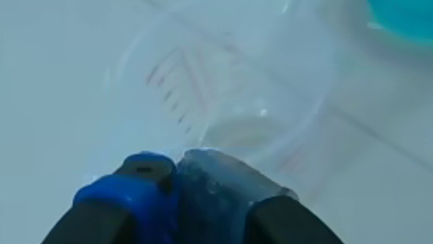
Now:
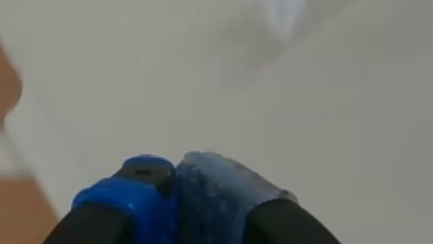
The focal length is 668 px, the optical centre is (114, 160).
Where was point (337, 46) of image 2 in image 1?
out of view
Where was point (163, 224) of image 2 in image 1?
on the gripper
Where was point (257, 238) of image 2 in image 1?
on the gripper
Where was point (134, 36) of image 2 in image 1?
out of view
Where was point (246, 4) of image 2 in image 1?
out of view
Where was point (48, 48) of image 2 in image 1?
out of view
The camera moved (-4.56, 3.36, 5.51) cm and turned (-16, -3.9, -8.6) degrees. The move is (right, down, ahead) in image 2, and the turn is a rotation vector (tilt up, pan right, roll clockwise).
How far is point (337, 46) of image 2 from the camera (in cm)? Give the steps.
Match in image 1: out of view, so can't triangulate
Depth ≈ 27.6 cm
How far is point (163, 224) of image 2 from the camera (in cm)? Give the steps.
Match in image 1: it moves with the camera, so can't triangulate
Depth ≈ 11.6 cm
